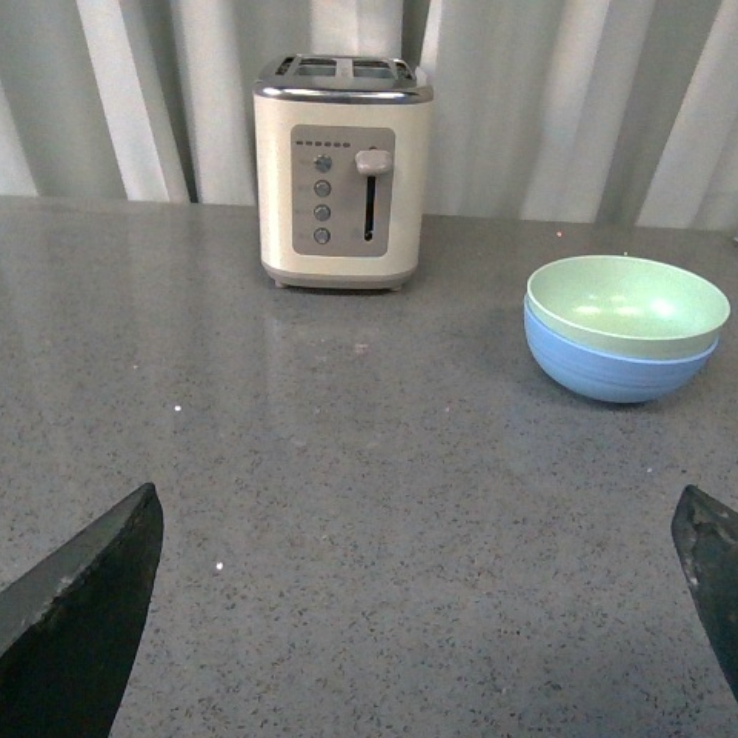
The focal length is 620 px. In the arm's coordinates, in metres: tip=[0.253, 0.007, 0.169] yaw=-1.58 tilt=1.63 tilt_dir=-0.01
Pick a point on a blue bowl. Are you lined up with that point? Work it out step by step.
Blue bowl: pixel (598, 375)
Spot straight below the gripper: below the picture
Offset right in the picture ≈ 0.161 m
Offset up in the picture ≈ 0.291 m
Picture right, in the arm's axes = (cos(yaw), sin(yaw)) = (cos(-1.58), sin(-1.58)) = (-0.009, -1.000)
Picture up, in the arm's axes = (-sin(yaw), cos(yaw)) = (1.000, -0.009)
Move = offset right × picture right + offset up × picture up = 0.161 × (-0.009, -1.000) + 0.291 × (1.000, -0.009) = (0.290, -0.164) m
Goal = tip + move = (0.253, 0.007) + (0.290, -0.164) = (0.543, -0.157) m
Distance to move = √(0.290² + (-0.164)²) = 0.333 m
Lined up (within 0.02 m)? 0.333 ≥ 0.02, so no
